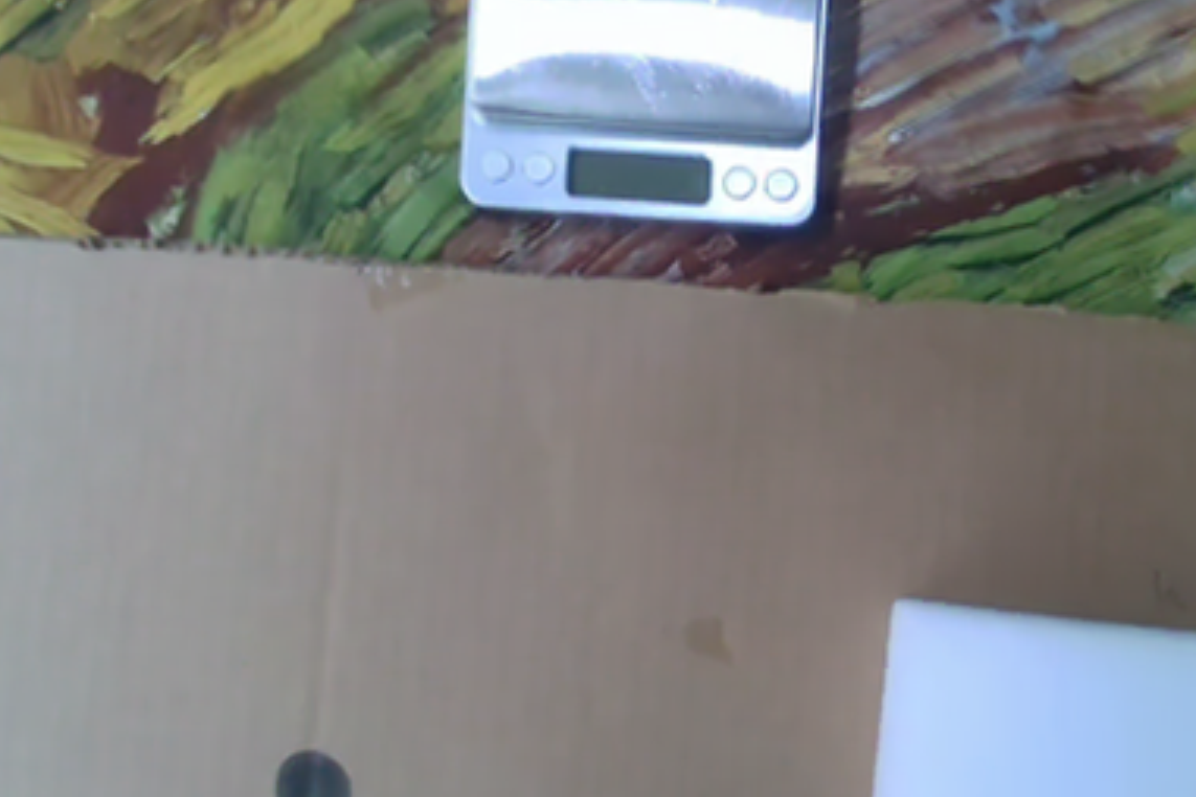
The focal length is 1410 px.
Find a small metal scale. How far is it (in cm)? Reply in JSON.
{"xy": [648, 26], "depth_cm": 41.7}
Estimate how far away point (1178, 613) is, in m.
0.421
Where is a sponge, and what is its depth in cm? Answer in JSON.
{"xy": [1065, 726], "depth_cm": 38.7}
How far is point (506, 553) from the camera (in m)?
0.418
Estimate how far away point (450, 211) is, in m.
0.425
